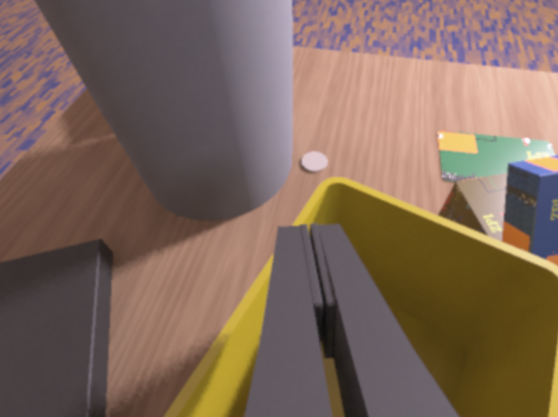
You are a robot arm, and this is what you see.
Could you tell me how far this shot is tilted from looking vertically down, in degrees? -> 34
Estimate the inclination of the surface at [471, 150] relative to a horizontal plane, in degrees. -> 0
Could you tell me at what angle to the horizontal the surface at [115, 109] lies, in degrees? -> 88
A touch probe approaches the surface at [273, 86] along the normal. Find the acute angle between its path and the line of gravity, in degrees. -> 89
